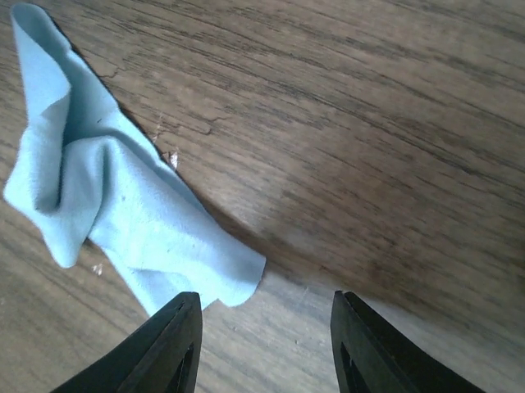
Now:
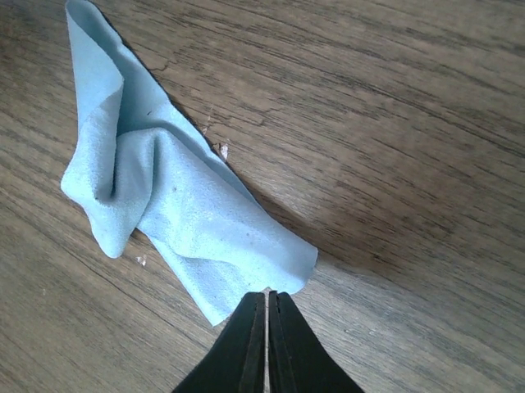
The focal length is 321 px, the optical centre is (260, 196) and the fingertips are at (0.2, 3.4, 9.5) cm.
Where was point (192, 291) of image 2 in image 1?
[144, 301]
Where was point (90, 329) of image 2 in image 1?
[49, 339]
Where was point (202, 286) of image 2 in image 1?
[153, 297]
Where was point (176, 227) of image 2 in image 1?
[125, 237]
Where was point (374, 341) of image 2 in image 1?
[324, 353]
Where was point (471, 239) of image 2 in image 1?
[414, 251]
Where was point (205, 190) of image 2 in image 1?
[152, 199]
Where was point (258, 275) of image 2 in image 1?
[208, 286]
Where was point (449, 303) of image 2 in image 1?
[396, 316]
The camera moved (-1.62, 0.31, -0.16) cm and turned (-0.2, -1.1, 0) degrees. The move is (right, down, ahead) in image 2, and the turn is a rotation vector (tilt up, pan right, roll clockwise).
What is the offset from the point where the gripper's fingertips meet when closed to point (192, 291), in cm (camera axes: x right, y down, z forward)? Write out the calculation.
Same point in image 1: (144, 301)
Lens distortion: small
Corrected for the turn = (144, 301) rotated by (0.2, 1.1, 0) degrees = (151, 299)
Parallax in x = 151 − 192 = -41 px
Pixels from centre = 151 − 260 = -109 px
Depth = (focal length × move right − pixels from centre × move ahead) / parallax = (321 × (-1.62) − (-109) × (-0.16)) / (-41) = (-520.02 − 17.44) / (-41) = -537.46 / (-41) = 13.1 cm
Right of the camera = (x − centre x) × depth / focal length = (192 − 260) × 13.1 / 321 = -2.8 cm
Down from the camera = (y − centre y) × depth / focal length = (291 − 196) × 13.1 / 321 = 3.9 cm
From the fingertips = (right, down, depth) − fingertips = (-2.8, 3.9, 13.1) − (0.2, 3.4, 9.5) = (-3.0, 0.5, 3.6) cm
Would closing now pinch that exact spot? no
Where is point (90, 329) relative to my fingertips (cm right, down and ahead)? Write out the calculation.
Same point in image 1: (49, 339)
Lens distortion: small
Corrected for the turn = (49, 339) rotated by (0.2, 1.1, 0) degrees = (58, 336)
Parallax in x = 58 − 90 = -32 px
Pixels from centre = 58 − 260 = -202 px
Depth = (focal length × move right − pixels from centre × move ahead) / parallax = (321 × (-1.62) − (-202) × (-0.16)) / (-32) = (-520.02 − 32.32) / (-32) = -552.34 / (-32) = 17.3 cm
Right of the camera = (x − centre x) × depth / focal length = (90 − 260) × 17.3 / 321 = -9.2 cm
Down from the camera = (y − centre y) × depth / focal length = (329 − 196) × 17.3 / 321 = 7.2 cm
From the fingertips = (right, down, depth) − fingertips = (-9.2, 7.2, 17.3) − (0.2, 3.4, 9.5) = (-9.4, 3.8, 7.8) cm
Would closing now pinch that exact spot? no
